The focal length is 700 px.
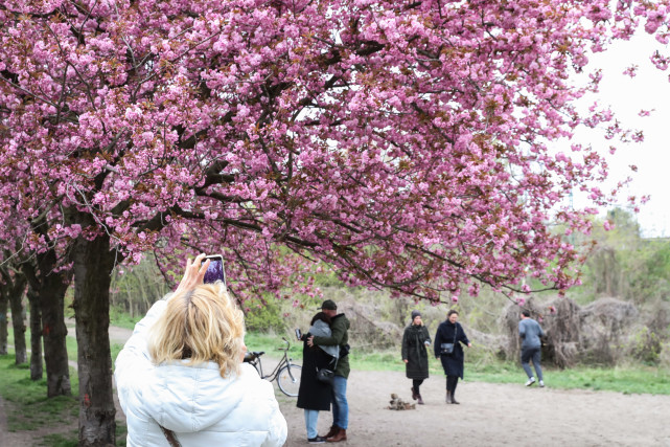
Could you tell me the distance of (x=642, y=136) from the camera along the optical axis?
9.22 m

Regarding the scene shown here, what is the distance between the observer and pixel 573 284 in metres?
9.44

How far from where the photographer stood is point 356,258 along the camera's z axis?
10.1 meters

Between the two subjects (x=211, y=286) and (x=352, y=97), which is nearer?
(x=211, y=286)

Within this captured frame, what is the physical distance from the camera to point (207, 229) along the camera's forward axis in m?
12.9

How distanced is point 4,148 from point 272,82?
300 cm

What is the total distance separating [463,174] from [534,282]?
85.8 ft

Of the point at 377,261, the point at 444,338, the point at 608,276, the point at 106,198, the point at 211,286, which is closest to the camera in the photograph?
the point at 211,286

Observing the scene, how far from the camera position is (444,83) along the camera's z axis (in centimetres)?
759

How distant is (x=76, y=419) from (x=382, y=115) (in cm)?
774

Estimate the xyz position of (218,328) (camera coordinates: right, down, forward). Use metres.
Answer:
(-0.35, 0.32, 2.13)

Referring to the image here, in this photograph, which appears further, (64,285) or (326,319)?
(64,285)

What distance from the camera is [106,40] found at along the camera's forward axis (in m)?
7.39

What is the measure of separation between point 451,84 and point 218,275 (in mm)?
5555

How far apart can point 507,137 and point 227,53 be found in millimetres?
3280

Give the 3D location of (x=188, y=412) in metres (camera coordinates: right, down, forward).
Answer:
(-0.45, 0.58, 2.13)

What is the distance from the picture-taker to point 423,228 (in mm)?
8188

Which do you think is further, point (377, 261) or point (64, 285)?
point (64, 285)

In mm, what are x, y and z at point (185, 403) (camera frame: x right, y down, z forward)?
(-454, 546, 2129)

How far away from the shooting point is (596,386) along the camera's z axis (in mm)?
16109

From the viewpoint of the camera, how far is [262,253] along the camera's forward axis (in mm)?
14102

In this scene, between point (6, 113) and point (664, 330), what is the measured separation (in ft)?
57.6

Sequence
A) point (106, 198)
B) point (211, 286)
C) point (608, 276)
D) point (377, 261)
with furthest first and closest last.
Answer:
point (608, 276), point (377, 261), point (106, 198), point (211, 286)
